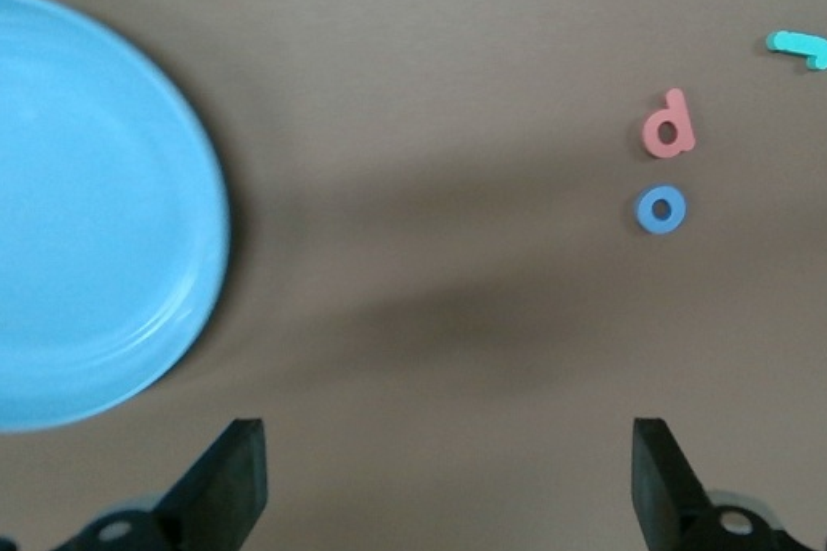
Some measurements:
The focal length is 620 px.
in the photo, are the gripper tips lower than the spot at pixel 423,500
no
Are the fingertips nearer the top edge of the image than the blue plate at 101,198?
no
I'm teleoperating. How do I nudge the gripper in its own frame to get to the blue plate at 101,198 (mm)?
left: 171 mm, up: 50 mm, forward: 129 mm
